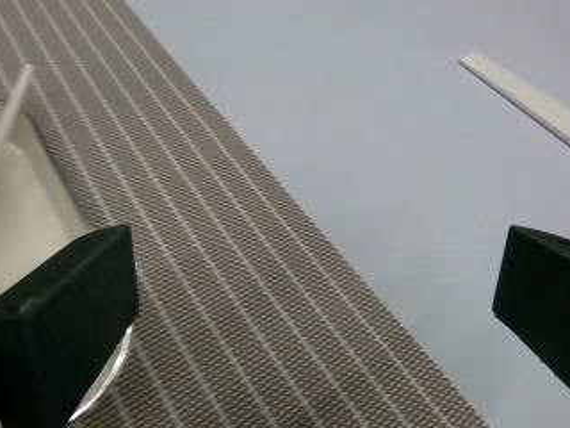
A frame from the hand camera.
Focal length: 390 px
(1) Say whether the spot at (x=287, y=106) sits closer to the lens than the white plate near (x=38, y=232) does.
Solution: Nope
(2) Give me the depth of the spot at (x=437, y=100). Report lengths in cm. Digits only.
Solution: 25.3
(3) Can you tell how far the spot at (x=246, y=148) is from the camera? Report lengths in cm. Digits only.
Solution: 20.2
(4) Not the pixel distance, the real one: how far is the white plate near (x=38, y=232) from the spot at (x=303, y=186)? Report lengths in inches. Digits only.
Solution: 4.6
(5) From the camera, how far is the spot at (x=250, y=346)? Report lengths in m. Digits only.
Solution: 0.143
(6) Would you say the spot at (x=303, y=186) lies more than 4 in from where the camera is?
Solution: Yep
